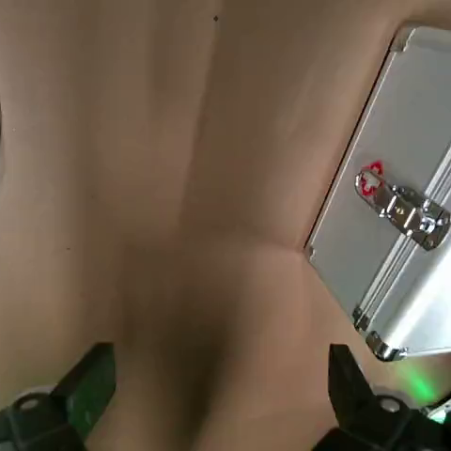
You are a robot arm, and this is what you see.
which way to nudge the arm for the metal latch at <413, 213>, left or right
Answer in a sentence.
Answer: Compared with the jaws, the metal latch at <413, 213> is off to the right.
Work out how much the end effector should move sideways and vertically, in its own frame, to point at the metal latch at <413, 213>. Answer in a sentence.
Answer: To center the metal latch at <413, 213> on the tool axis, the gripper moves 5.3 in to the right and 1.9 in up.
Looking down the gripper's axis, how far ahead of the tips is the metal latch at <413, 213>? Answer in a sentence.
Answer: In the pointing direction, the distance still to close between the jaws and the metal latch at <413, 213> is 4.9 in.
